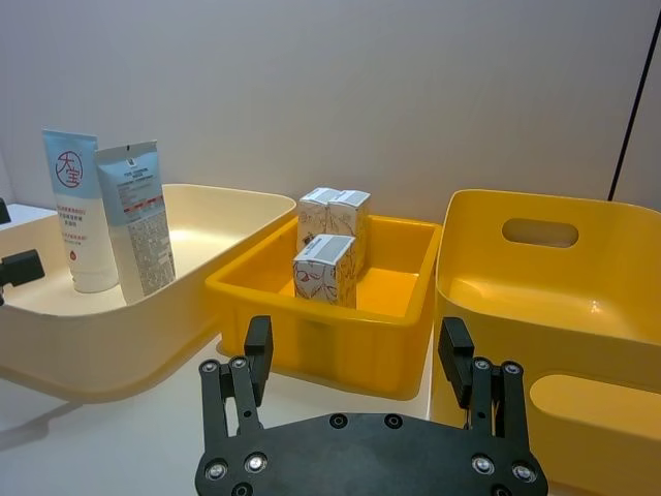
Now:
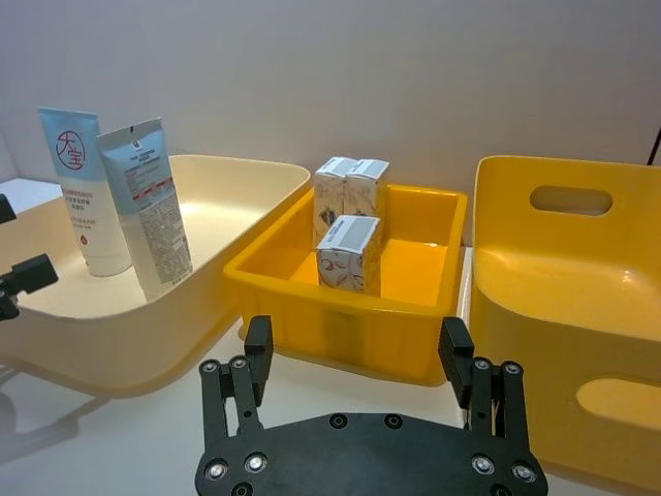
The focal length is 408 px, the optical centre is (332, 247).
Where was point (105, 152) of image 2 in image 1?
[101, 166]
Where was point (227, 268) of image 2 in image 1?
[209, 279]
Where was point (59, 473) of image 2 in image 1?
[23, 473]
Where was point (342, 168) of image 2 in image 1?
[325, 197]
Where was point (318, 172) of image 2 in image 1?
[302, 199]
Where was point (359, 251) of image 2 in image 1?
[333, 263]
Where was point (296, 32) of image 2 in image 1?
[288, 74]
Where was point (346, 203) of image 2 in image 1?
[328, 229]
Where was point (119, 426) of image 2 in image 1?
[89, 429]
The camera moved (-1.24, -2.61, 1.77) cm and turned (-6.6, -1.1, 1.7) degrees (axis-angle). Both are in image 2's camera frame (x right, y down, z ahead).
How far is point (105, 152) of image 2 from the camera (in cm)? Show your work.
In image 1: (101, 166)
Lens distortion: small
Without the rotation = (101, 166) rotated by (6.6, 1.1, -1.7) degrees = (102, 124)
Disparity in y = 124 - 152 = -28 px
Pixels from centre = 124 - 247 = -123 px
Depth = (focal length * move down - pixels from centre * move ahead) / disparity = (408 * (-2.61) - (-123) * 1.77) / (-28) = (-1064.88 - (-217.71)) / (-28) = -847.17 / (-28) = 30.3 cm
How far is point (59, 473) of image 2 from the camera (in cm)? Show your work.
In image 1: (23, 473)
Lens distortion: small
Without the rotation = (23, 473) rotated by (6.6, 1.1, -1.7) degrees = (57, 421)
Disparity in y = 421 - 473 = -52 px
Pixels from centre = 421 - 247 = 174 px
Depth = (focal length * move down - pixels from centre * move ahead) / disparity = (408 * (-2.61) - 174 * 1.77) / (-52) = (-1064.88 - 307.98) / (-52) = -1372.86 / (-52) = 26.4 cm
